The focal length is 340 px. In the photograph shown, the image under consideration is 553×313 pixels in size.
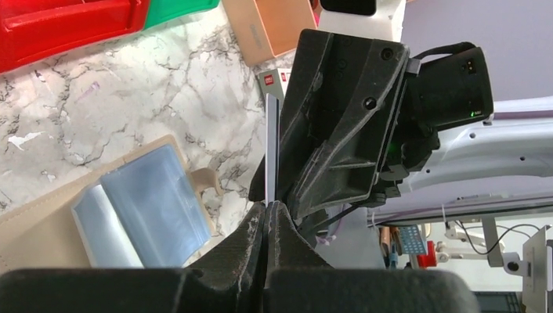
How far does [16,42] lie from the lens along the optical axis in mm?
172

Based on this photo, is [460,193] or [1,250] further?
[460,193]

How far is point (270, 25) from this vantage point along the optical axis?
46.3cm

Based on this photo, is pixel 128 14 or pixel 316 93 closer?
pixel 316 93

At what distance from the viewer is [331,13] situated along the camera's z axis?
0.767 feet

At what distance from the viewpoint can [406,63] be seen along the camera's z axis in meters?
0.21

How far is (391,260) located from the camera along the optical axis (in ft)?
3.15

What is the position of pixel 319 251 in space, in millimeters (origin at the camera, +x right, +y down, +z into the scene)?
(73, 159, 559)

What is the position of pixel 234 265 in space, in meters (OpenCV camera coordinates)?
(-0.010, 0.025, 0.078)

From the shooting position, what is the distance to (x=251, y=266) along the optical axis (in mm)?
78

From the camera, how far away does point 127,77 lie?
280mm

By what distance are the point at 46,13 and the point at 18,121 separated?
66mm

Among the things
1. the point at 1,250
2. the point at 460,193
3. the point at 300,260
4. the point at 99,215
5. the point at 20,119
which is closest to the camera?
the point at 300,260

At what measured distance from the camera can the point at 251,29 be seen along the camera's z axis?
431 mm

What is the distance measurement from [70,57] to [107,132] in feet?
0.18

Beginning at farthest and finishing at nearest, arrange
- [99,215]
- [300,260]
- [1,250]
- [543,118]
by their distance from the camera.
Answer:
[543,118] > [99,215] > [1,250] > [300,260]

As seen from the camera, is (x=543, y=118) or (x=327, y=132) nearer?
(x=327, y=132)

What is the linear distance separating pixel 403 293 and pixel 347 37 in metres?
0.21

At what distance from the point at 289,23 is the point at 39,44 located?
0.33 metres

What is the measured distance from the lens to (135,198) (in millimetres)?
249

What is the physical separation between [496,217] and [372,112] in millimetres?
763

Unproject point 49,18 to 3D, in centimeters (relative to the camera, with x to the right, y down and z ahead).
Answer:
(-12.0, -7.3, 18.3)

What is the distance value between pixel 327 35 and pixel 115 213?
0.19 meters
